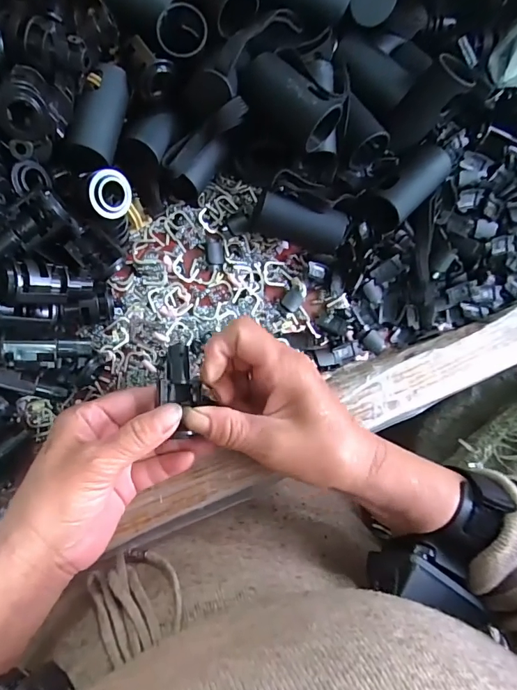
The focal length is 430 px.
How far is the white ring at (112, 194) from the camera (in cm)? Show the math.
Opposite edges: (109, 168), (109, 220)
Actual span ≈ 3.1 cm
Apparent span = 220 - 168 = 52 px
Depth = focal length * actual span / apparent span = 430 * 3.1 / 52 = 25.6 cm
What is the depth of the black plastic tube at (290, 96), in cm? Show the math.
Opposite edges: (241, 71), (331, 133)
Actual span ≈ 6.9 cm
Apparent span = sqrt((331 - 241)^2 + (133 - 71)^2) = 109 px
Depth = focal length * actual span / apparent span = 430 * 6.9 / 109 = 27.2 cm
